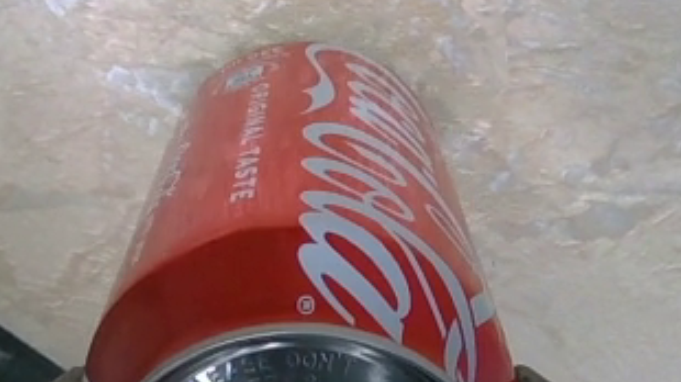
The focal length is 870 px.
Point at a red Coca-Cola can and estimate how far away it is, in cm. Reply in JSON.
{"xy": [302, 367], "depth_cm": 11.7}
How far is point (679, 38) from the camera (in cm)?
20.3
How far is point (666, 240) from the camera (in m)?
0.231
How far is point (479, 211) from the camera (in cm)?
22.9
